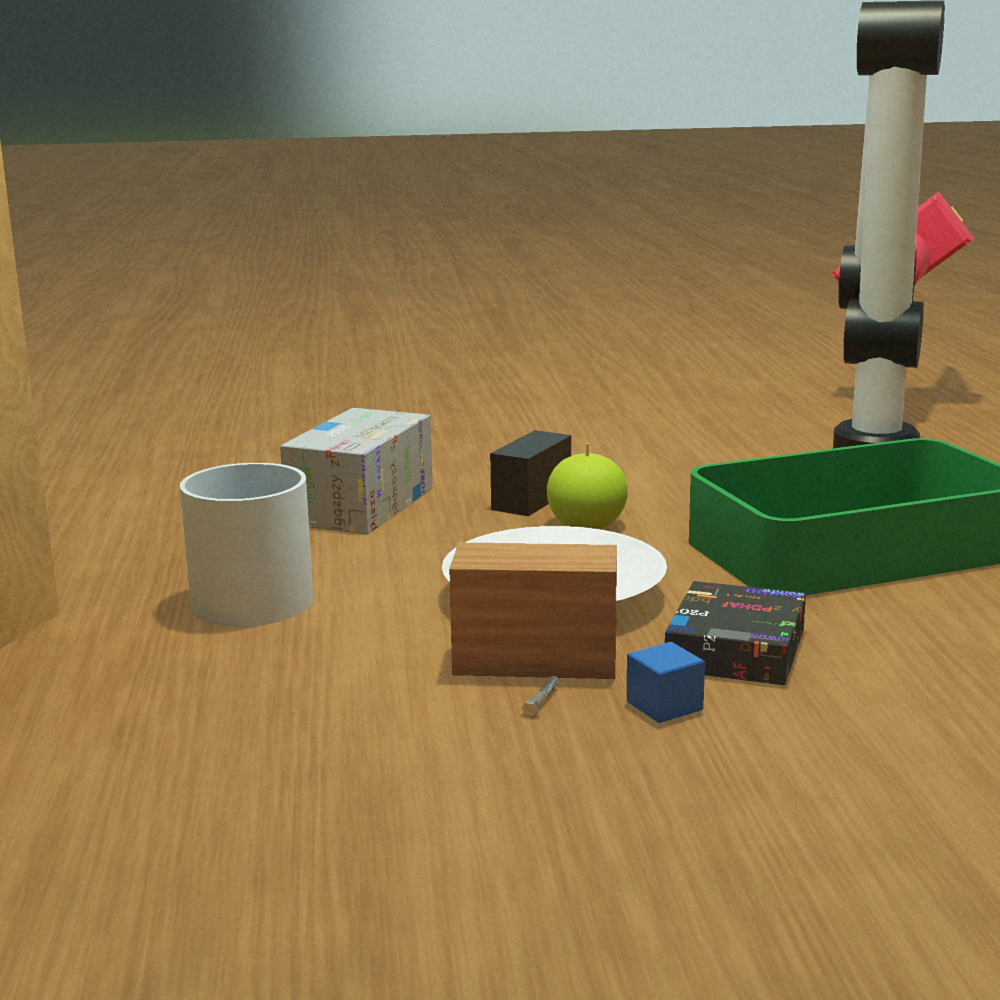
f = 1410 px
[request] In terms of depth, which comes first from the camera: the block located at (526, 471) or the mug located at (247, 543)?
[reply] The mug
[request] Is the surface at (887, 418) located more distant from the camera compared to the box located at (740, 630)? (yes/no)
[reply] Yes
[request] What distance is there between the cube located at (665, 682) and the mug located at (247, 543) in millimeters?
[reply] ~297 millimetres
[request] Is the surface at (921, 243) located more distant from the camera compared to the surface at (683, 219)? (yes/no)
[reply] No
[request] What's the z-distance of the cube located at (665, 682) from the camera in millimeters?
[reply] ~788 millimetres
